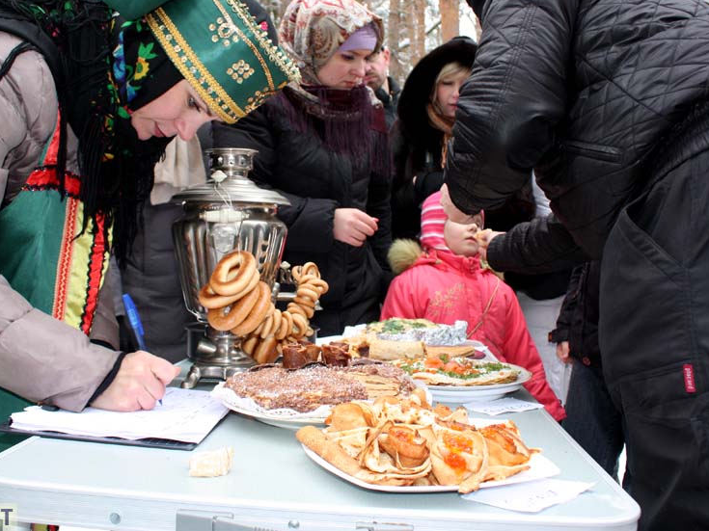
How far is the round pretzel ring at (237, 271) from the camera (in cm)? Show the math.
Edges: (209, 279), (259, 279)
Real span ≈ 9.7 cm
Span in pixels = 259 − 209 = 50 px
Focal length ≈ 690 px
Depth = focal length × real span / span in pixels = 690 × 9.7 / 50 = 133.9 cm
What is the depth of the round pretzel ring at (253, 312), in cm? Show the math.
Edges: (266, 283), (239, 337)
Real span ≈ 12.2 cm
Span in pixels = √((266 − 239)² + (337 − 283)²) = 60 px
Depth = focal length × real span / span in pixels = 690 × 12.2 / 60 = 140.3 cm
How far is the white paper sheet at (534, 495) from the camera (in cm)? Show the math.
Edges: (476, 502), (591, 484)
Real span ≈ 14.6 cm
Span in pixels = √((591 − 476)² + (502 − 484)²) = 116 px
Depth = focal length × real span / span in pixels = 690 × 14.6 / 116 = 86.8 cm
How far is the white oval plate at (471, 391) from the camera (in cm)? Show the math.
Edges: (431, 397), (529, 373)
Real span ≈ 19.9 cm
Span in pixels = √((529 − 431)² + (397 − 373)²) = 101 px
Depth = focal length × real span / span in pixels = 690 × 19.9 / 101 = 136.0 cm
